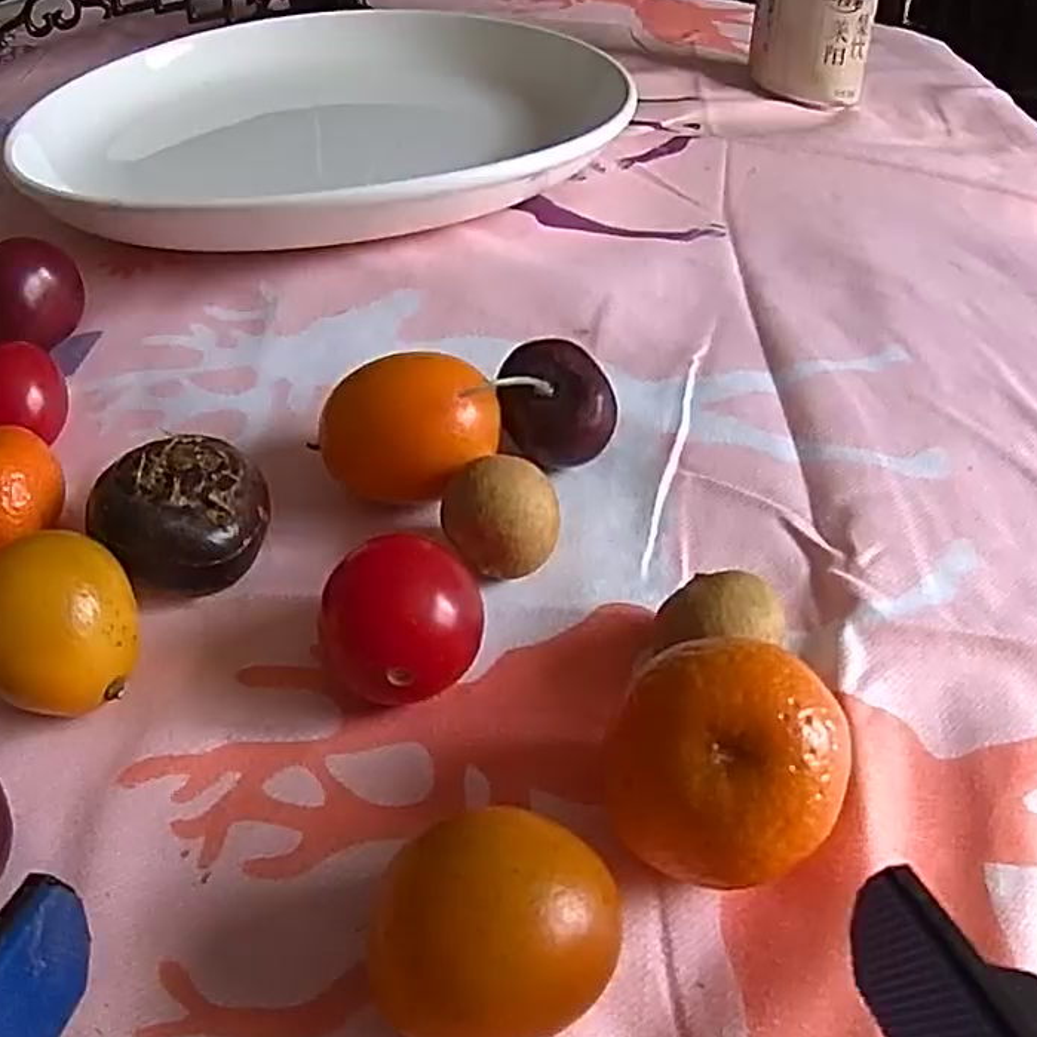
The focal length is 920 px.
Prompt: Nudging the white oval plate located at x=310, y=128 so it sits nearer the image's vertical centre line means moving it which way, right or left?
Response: right

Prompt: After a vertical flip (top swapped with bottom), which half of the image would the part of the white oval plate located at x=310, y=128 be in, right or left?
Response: left

